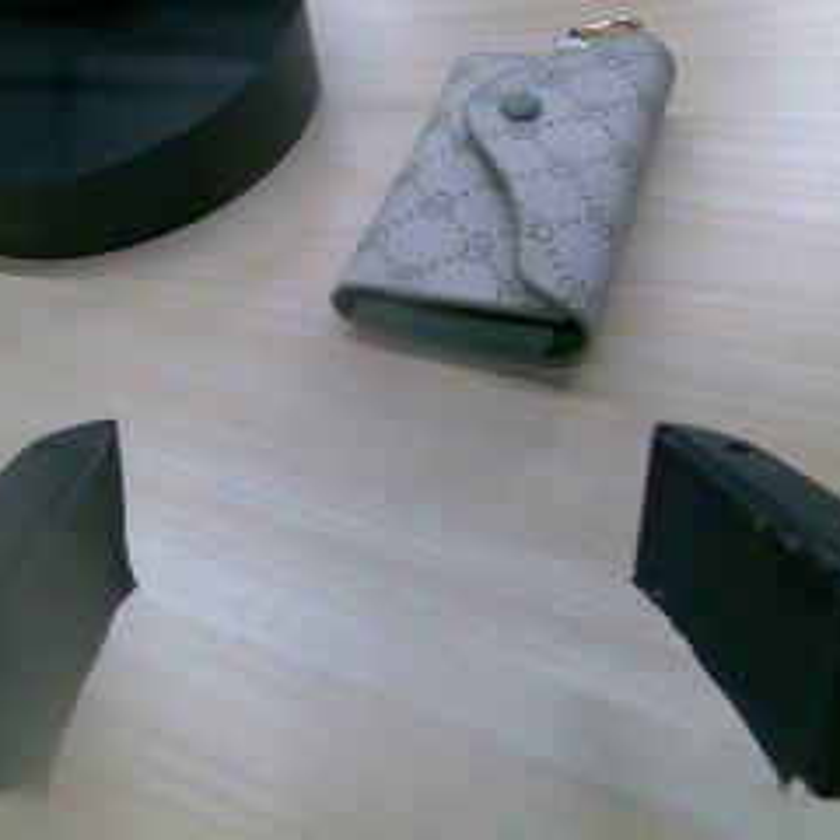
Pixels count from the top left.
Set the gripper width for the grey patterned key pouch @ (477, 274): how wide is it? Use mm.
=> 60 mm.
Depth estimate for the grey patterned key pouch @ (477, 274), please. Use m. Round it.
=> 0.18 m.
